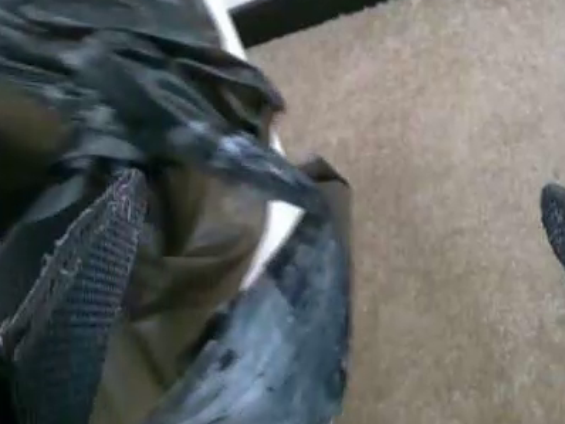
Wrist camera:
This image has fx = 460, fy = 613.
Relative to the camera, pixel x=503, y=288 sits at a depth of 35.8cm.
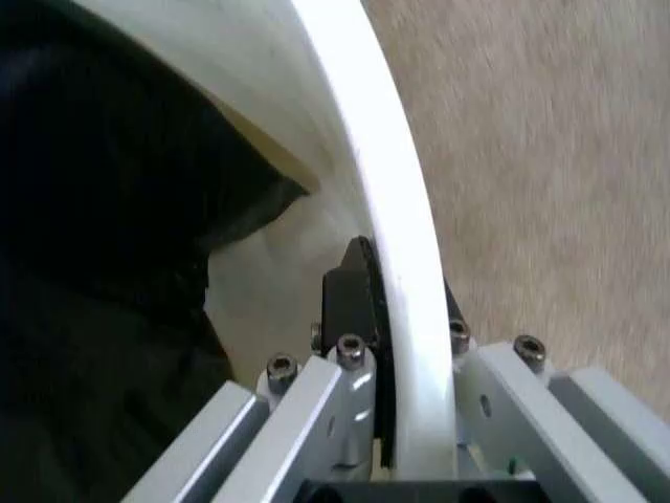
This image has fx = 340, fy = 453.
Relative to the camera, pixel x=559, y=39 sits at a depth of 38.1cm.
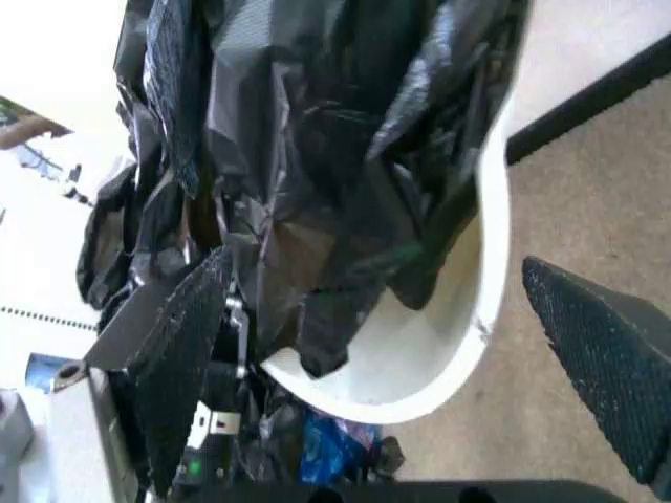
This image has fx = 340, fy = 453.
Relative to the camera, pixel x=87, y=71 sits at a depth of 52.7cm.
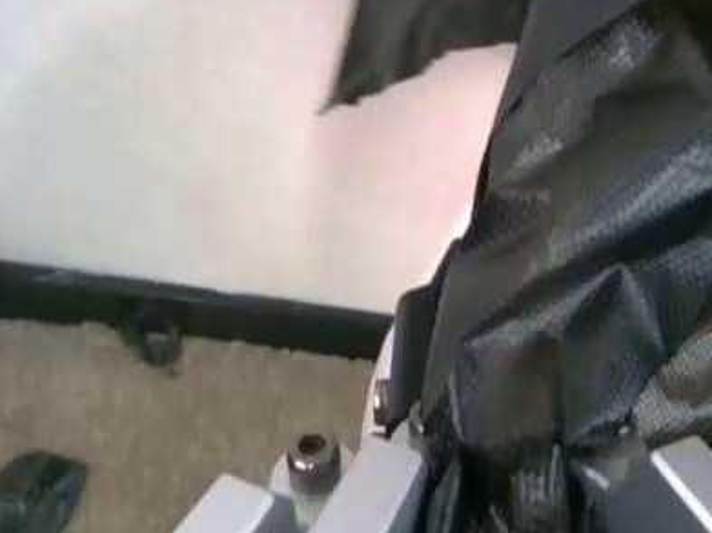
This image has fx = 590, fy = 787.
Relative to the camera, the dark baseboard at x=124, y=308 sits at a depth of 53.6cm.
